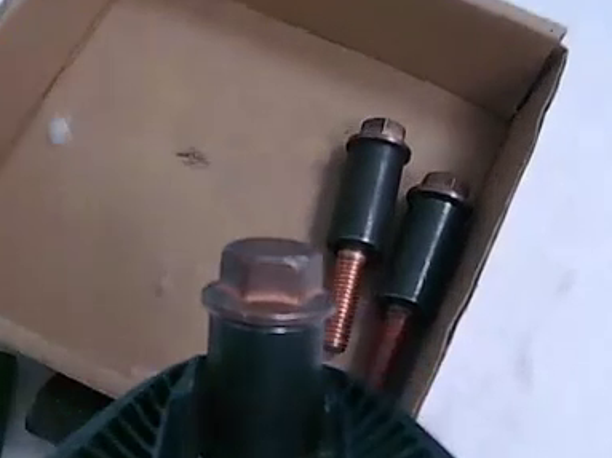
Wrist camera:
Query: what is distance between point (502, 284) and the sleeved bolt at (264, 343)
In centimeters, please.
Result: 14 centimeters
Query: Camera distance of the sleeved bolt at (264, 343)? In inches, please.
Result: 5 inches
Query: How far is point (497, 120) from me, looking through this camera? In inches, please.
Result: 11 inches
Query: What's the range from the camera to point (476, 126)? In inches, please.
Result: 11 inches
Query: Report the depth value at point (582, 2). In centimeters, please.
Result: 30 centimeters
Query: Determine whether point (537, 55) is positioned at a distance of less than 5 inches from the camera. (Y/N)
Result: N
